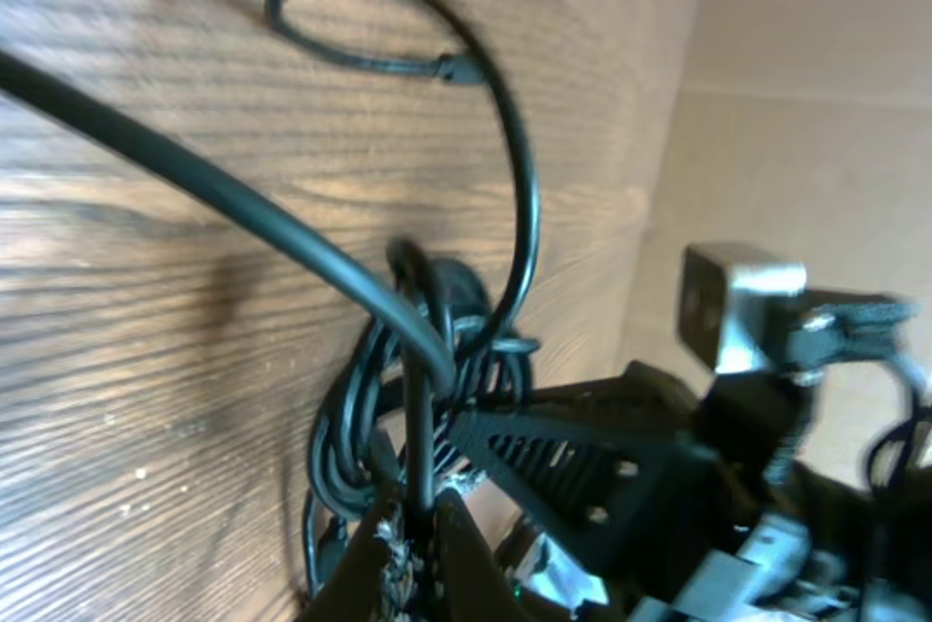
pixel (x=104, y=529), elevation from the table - 0.0 inches.
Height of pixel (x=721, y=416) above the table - 5.7 inches.
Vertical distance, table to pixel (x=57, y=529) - 0.0 inches.
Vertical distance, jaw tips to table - 3.8 inches.
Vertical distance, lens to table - 5.2 inches.
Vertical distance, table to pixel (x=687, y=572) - 5.8 inches.
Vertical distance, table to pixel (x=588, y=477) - 4.2 inches.
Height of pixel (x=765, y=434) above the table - 6.2 inches.
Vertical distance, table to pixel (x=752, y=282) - 5.5 inches.
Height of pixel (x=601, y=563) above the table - 4.7 inches.
